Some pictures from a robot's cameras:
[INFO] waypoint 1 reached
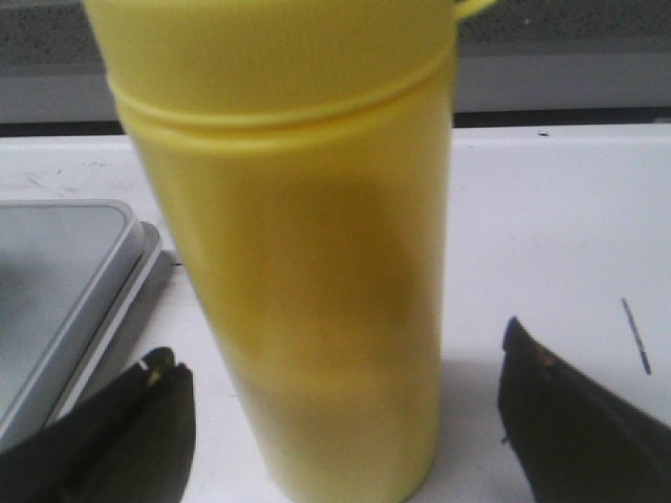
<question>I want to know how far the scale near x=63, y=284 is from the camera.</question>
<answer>211 millimetres</answer>
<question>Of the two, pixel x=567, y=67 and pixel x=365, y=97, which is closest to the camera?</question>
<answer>pixel x=365, y=97</answer>
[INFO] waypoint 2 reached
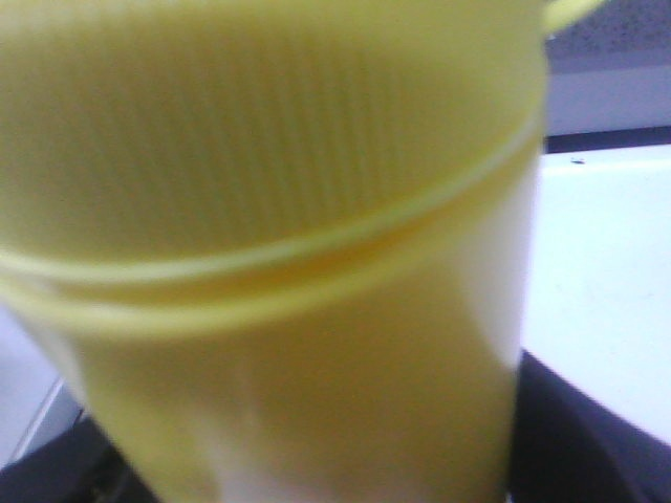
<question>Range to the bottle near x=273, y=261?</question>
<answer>83 millimetres</answer>
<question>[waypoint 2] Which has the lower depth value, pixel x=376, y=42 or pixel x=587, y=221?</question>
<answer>pixel x=376, y=42</answer>
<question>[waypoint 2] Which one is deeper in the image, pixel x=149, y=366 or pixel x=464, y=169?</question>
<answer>pixel x=464, y=169</answer>
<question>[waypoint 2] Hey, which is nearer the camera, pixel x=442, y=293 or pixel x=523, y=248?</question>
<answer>pixel x=442, y=293</answer>
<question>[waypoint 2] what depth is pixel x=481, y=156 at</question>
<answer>187 millimetres</answer>
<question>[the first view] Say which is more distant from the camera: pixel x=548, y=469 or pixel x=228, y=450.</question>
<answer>pixel x=228, y=450</answer>
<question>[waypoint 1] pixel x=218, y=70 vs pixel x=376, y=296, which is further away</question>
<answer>pixel x=376, y=296</answer>
